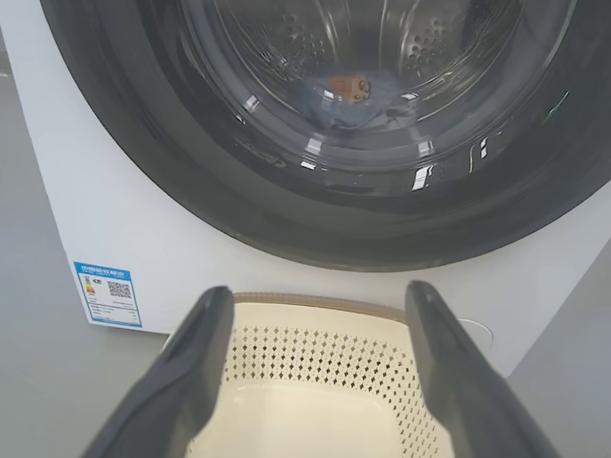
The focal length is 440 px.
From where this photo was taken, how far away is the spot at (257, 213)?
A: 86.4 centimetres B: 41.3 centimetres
B
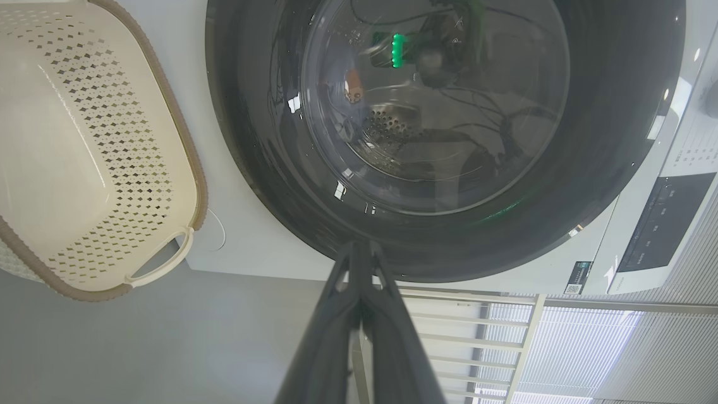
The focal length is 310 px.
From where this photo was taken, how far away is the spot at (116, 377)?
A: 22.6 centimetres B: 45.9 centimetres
B
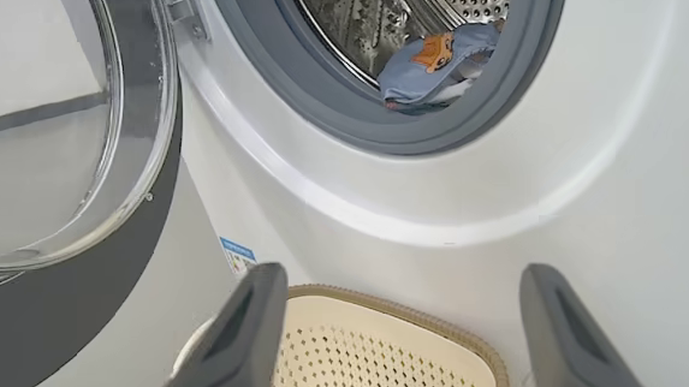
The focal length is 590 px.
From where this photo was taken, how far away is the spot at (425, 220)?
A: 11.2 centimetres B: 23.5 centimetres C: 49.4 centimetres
C
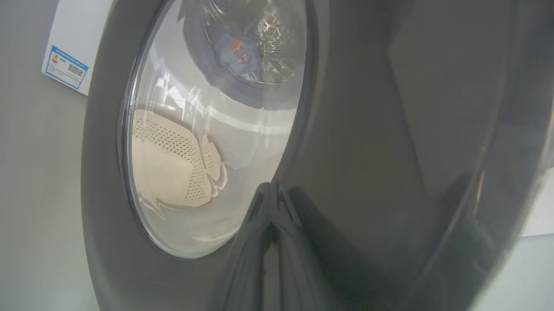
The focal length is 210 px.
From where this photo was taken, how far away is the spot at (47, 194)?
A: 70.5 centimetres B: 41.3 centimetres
B
